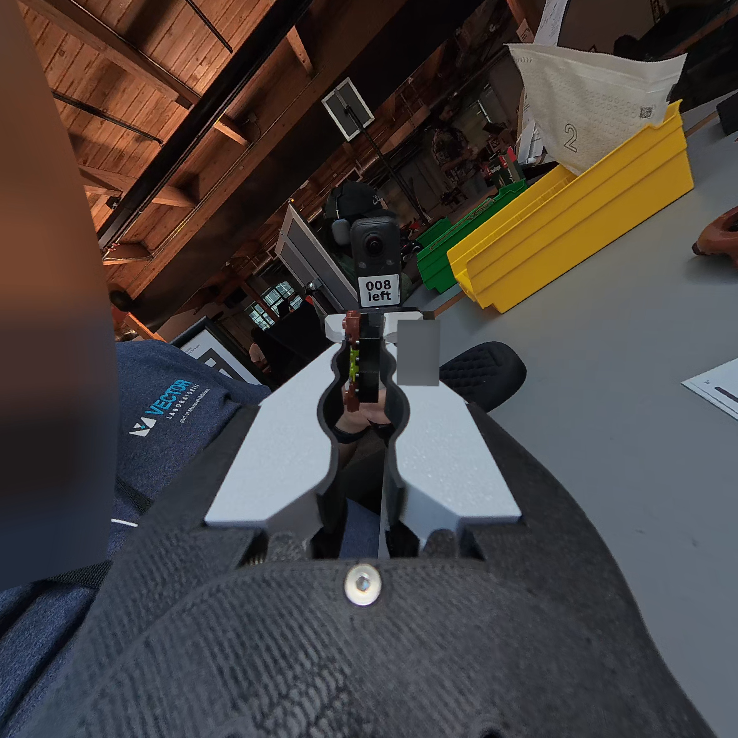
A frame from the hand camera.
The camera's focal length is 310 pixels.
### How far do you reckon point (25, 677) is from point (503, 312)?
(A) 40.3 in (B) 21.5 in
B

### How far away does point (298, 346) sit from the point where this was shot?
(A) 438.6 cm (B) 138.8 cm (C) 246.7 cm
B

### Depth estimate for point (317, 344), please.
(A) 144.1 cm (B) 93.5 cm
A

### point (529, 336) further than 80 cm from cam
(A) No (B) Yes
A

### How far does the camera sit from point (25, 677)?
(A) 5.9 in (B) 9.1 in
A

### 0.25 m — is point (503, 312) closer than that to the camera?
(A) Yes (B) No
B

